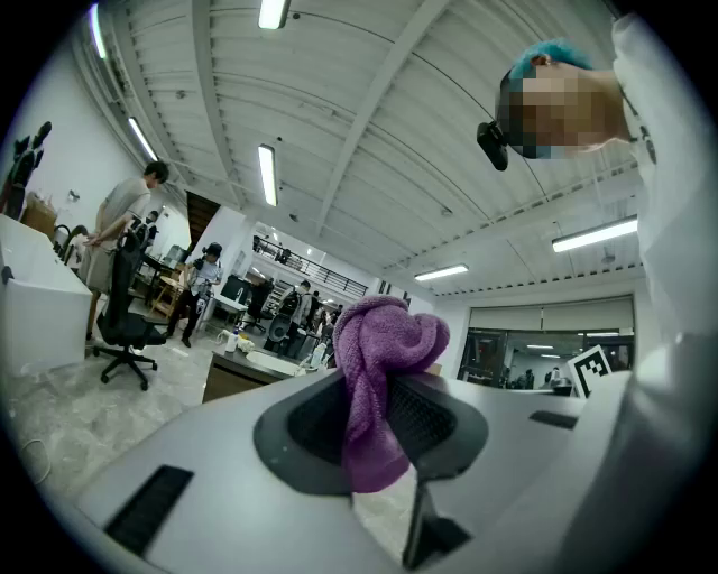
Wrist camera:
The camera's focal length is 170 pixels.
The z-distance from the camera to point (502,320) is 3.17 m.
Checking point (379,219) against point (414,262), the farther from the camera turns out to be point (414,262).
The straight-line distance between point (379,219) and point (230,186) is 2.85 m.
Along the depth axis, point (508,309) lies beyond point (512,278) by 0.45 m.
